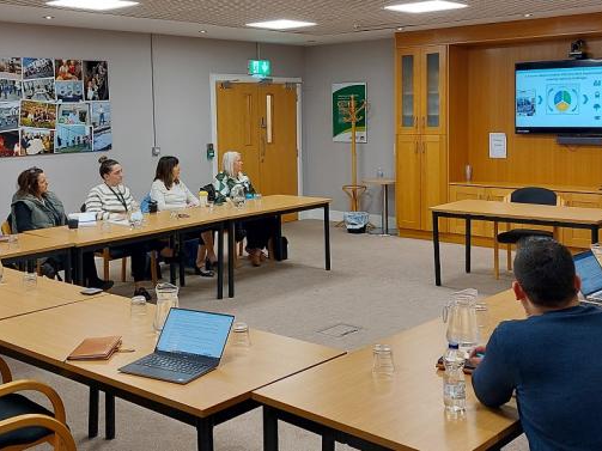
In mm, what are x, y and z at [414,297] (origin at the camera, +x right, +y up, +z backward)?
(935, -592, -6615)

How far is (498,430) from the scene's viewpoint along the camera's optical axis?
2163mm

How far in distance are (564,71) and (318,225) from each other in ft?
12.0

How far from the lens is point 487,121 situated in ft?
30.9

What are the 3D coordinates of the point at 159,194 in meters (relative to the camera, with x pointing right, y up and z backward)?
(-1.30, 0.29, -7.27)

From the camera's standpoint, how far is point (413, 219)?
9.59 meters

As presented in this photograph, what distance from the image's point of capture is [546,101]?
8.83 meters

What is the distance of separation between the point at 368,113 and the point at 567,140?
268 centimetres

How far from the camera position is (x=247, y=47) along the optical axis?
10206 millimetres

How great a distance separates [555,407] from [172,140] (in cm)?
777

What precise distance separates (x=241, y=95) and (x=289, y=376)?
26.1 ft

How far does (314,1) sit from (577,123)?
3497 mm

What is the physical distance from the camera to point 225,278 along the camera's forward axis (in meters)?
7.34

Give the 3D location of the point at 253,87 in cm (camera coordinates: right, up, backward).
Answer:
(-62, 179, -1037)

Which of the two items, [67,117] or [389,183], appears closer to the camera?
[67,117]

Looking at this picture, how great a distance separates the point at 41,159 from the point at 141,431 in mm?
4884

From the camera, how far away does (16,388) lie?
9.11 ft

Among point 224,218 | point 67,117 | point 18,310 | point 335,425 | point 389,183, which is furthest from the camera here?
point 389,183

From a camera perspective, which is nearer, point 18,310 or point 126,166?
point 18,310

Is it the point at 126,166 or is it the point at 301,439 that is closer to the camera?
the point at 301,439

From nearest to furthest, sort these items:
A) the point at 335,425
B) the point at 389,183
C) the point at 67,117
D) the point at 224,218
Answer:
the point at 335,425 < the point at 224,218 < the point at 67,117 < the point at 389,183

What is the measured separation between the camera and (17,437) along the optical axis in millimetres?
2701

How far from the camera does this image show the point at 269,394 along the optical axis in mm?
2424
